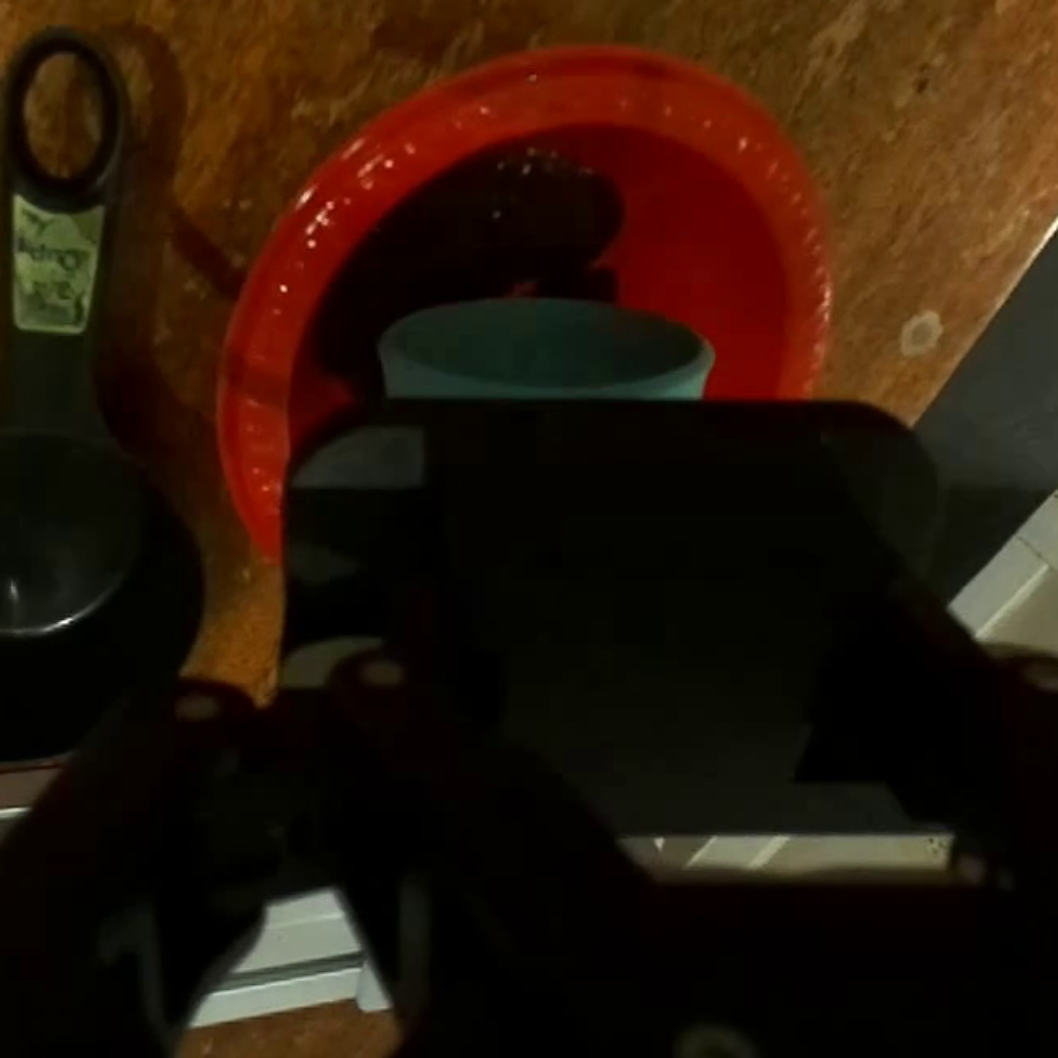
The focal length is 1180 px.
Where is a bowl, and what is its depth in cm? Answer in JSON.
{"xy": [619, 110], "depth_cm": 23.6}
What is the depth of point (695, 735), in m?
0.152
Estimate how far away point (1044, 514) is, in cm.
169.8
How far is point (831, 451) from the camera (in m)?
0.163
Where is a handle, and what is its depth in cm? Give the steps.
Pixel: (58, 212)
Edges: (54, 430), (65, 30)
Size in the image = √((65 - 54)² + (430 - 30)²) = 400 px
Actual size ≈ 7.8 cm
Distance from the camera = focal length × actual size / size in the image = 1180 × 7.8 / 400 = 23.0 cm
